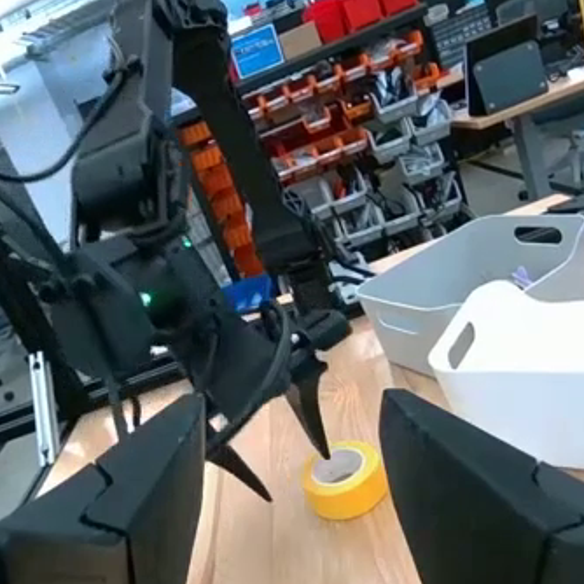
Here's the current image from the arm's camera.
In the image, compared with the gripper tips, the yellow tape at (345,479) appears lower.
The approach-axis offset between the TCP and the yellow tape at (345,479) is 26.2 cm.
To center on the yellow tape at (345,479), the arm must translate right.
